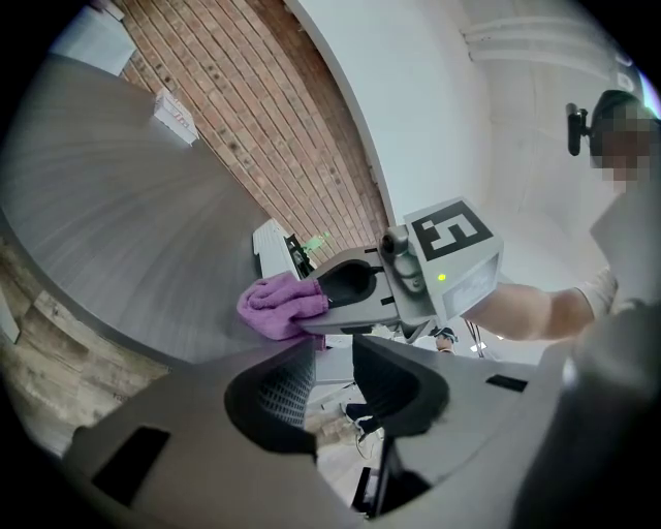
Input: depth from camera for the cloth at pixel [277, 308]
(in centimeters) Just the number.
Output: 13.1
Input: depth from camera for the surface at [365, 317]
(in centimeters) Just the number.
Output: 12.8
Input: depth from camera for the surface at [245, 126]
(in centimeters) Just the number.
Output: 52.2
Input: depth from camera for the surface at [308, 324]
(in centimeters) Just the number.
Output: 13.9
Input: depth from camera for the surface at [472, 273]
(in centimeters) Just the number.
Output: 8.0
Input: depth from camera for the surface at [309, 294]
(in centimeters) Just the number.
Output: 14.1
